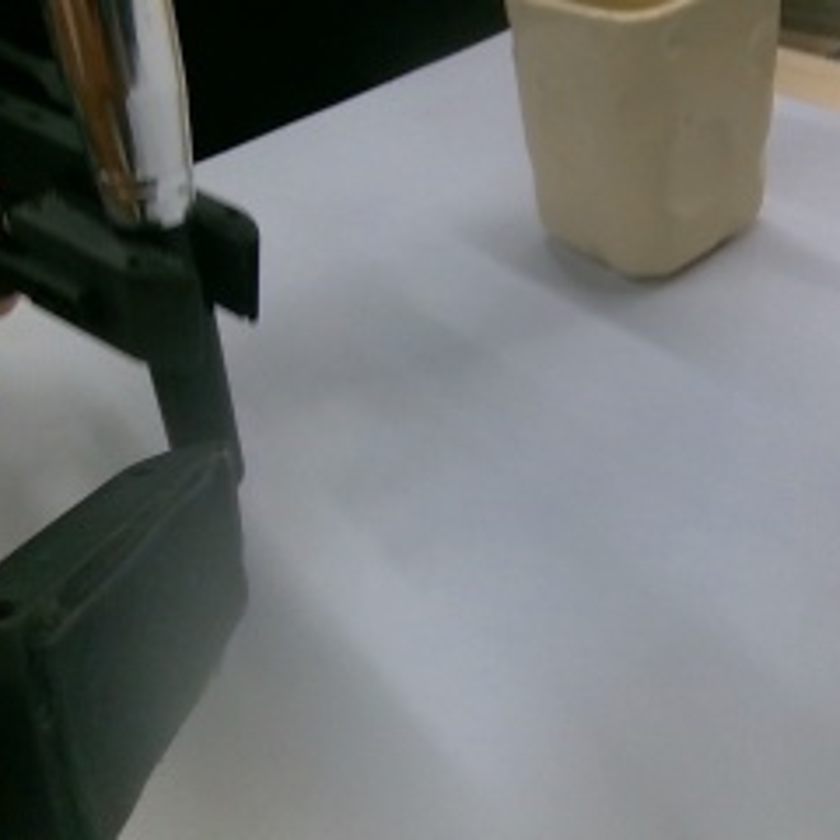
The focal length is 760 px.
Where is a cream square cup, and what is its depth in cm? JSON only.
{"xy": [645, 71], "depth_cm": 25.2}
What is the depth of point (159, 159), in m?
0.142
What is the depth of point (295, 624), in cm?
22.7
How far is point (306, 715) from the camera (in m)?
0.207
